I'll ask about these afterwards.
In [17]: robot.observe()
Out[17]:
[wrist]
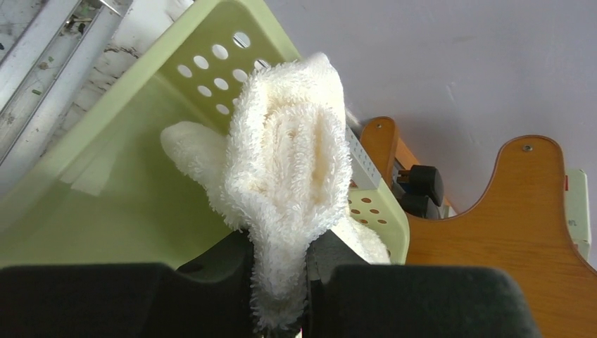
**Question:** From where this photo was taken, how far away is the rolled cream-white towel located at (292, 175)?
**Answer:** 10.3cm.

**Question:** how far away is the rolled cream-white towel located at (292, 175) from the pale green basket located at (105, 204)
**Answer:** 10.6cm.

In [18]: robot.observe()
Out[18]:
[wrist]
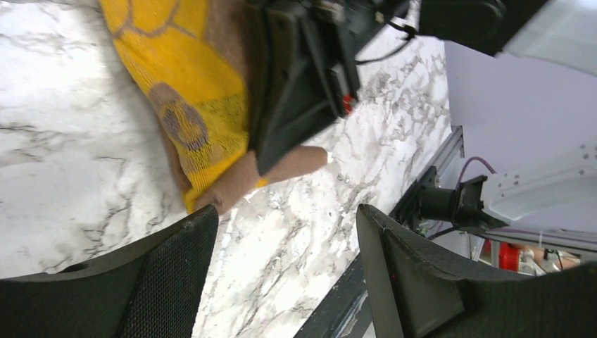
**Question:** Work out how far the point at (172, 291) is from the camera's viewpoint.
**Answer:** 9.5cm.

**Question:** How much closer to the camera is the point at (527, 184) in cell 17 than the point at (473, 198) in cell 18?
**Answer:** 27.6cm.

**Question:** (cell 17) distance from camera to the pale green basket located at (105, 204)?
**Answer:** 15.0cm.

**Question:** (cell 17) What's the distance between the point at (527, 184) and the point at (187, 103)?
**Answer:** 24.1cm.

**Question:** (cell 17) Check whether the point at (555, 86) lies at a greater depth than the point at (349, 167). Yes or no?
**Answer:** Yes.

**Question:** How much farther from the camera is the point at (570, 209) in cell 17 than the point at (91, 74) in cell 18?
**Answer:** 3.0cm.

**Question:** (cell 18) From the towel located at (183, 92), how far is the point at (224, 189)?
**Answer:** 7.2cm.

